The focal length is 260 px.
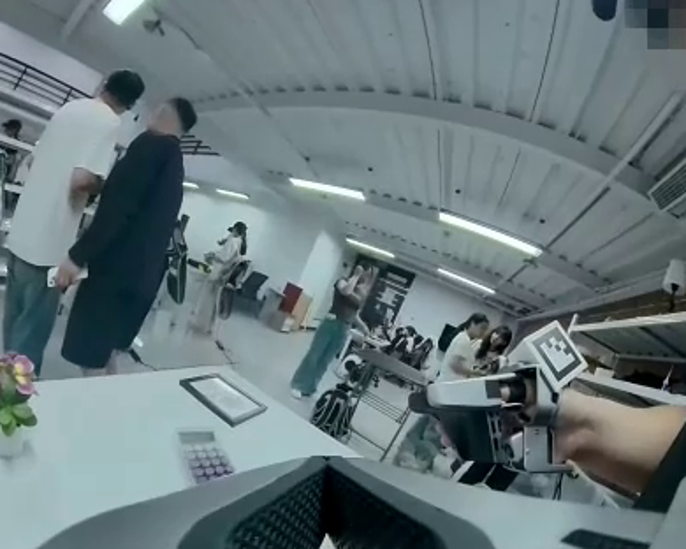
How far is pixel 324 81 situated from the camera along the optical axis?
225.4 centimetres

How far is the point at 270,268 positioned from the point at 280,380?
272.9 centimetres

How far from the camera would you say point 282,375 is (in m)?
2.956

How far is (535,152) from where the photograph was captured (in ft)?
5.584

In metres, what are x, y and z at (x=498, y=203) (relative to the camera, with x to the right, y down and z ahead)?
(1.831, -0.885, 2.947)

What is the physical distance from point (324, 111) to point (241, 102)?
1.162 m

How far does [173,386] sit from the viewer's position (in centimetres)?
55.0

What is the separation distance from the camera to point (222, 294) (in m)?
3.315

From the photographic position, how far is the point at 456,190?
3.185 metres

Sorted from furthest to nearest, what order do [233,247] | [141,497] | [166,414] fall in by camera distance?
[233,247] → [166,414] → [141,497]

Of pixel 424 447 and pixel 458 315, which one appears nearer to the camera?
pixel 424 447

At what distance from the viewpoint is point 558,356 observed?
9.41 inches

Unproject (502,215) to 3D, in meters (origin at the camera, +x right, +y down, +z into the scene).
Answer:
(2.003, -0.793, 3.149)

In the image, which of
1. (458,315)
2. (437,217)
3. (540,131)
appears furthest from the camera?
(458,315)

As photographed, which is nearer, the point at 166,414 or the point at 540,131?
the point at 166,414

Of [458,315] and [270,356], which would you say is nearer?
[270,356]

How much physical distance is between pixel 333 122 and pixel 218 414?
308.8 cm

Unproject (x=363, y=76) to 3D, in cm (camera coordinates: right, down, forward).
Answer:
(18.9, -167.5, 204.2)

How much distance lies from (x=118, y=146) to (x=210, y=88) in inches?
52.54

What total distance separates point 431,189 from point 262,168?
3181mm

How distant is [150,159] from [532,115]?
2332 mm

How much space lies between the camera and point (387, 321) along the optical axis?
192.65 inches

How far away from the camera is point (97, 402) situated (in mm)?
355
